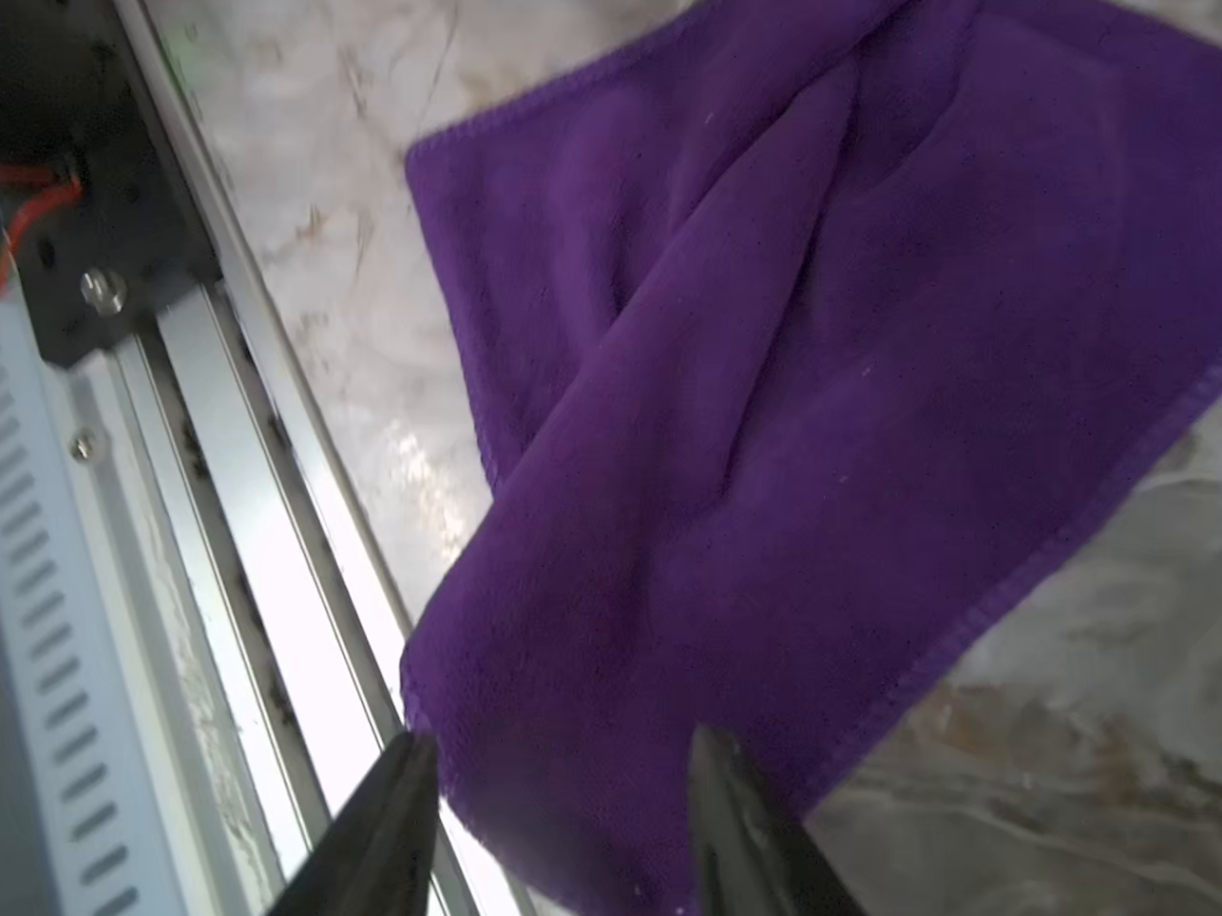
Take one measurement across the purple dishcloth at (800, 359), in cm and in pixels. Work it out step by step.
True span: about 19.3 cm
Edges: (530, 93), (1030, 586)
Span in the image = sqrt((1030 - 530)^2 + (586 - 93)^2) = 702 px
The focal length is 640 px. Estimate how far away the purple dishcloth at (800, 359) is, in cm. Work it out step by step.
Depth = focal length * true span / span in the image = 640 * 19.3 / 702 = 17.6 cm
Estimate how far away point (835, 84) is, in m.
0.17
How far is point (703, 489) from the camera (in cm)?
16.4
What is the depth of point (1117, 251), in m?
0.16
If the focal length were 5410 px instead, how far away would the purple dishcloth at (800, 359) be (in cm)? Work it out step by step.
Depth = focal length * true span / span in the image = 5410 * 19.3 / 702 = 148.7 cm
